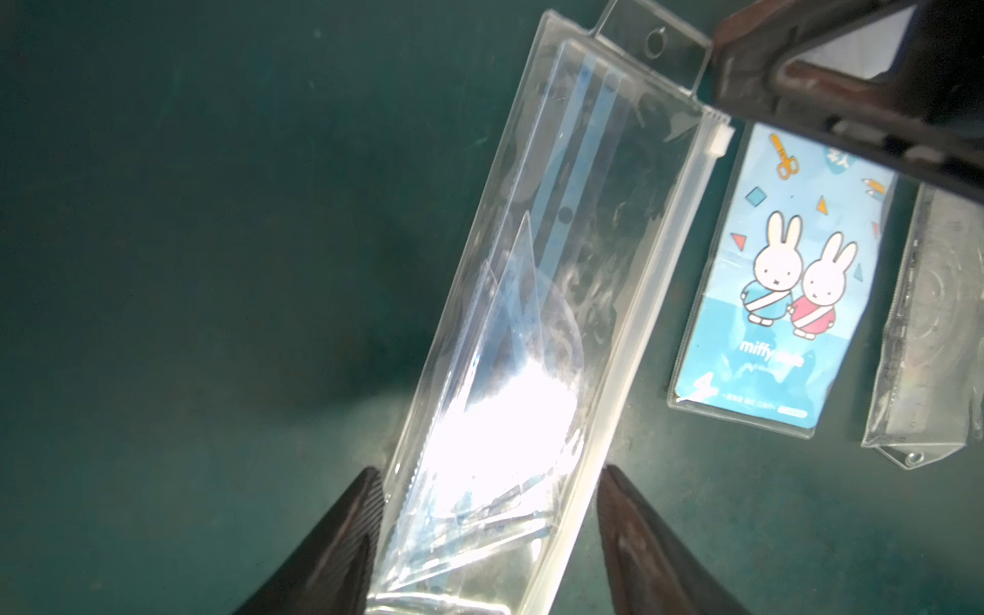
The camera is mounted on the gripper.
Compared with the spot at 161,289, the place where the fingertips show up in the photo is lower.
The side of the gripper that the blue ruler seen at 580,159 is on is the right.
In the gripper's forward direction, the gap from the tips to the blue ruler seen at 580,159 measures 8.1 cm.
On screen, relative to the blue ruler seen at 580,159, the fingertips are lower.
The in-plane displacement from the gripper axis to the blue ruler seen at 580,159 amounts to 3.7 cm right and 7.2 cm up.
